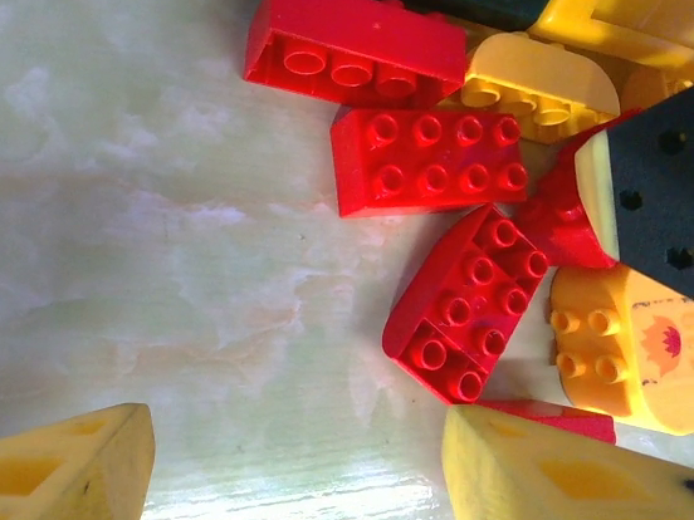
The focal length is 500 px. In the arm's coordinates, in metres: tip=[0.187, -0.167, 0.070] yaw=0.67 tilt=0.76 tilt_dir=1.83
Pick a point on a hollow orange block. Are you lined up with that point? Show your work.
Hollow orange block: at (556, 91)
Going straight down, the gripper lands at: (229, 373)
Offset right in the image ≈ 0.101 m
Offset up in the image ≈ 0.094 m
Image right, in the arm's axes = (cos(yaw), sin(yaw)) = (cos(0.67), sin(0.67)) = (0.784, 0.621)
Image up, in the arm's axes = (-sin(yaw), cos(yaw)) = (-0.621, 0.784)
Move = offset right × image right + offset up × image up = 0.101 × (0.784, 0.621) + 0.094 × (-0.621, 0.784) = (0.021, 0.136) m
Target = tip + move = (0.187, -0.167) + (0.021, 0.136) = (0.208, -0.031) m
Length of the move = √(0.021² + 0.136²) = 0.138 m
Lined up (within 0.02 m)? 0.138 ≥ 0.02, so no
